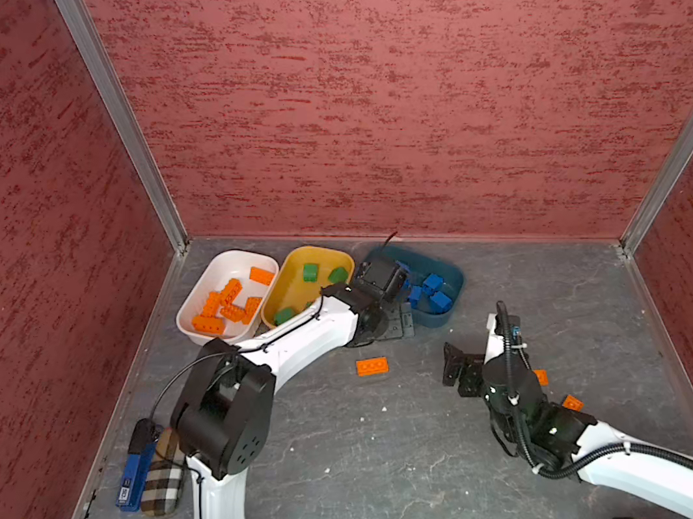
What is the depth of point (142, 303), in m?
1.107
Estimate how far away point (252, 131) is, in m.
1.022
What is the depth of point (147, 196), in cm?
112.7
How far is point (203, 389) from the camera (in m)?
0.518
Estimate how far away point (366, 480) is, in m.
0.861
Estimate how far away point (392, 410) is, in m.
0.941
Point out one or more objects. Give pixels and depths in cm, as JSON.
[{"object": "plaid pouch", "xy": [163, 491], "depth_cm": 80.3}, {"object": "yellow plastic bin", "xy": [300, 274], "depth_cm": 116.2}, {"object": "blue stapler", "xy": [136, 469], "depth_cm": 82.7}]
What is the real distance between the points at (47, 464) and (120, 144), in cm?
64.1
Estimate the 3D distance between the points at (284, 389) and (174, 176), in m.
0.579
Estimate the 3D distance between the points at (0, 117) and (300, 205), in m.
0.607
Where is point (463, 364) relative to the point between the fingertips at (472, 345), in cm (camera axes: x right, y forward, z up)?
-3.0, -8.7, -1.9
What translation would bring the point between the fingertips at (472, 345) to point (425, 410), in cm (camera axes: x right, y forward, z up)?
-7.4, 10.6, -14.3
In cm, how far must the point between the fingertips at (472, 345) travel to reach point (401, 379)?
21.3
